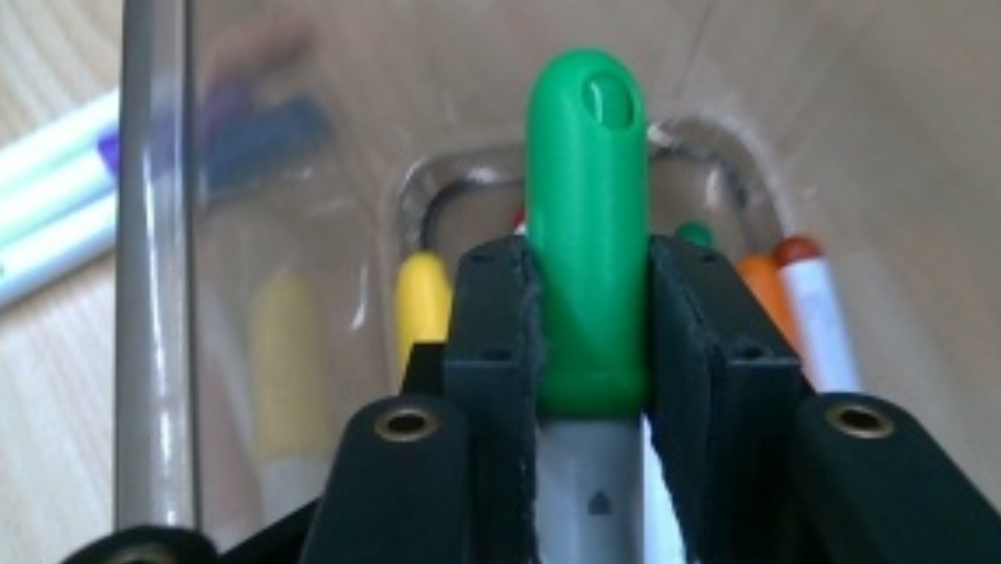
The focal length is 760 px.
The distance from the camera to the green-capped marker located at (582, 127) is 10.8cm.
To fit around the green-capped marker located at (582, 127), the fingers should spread 1.6cm.
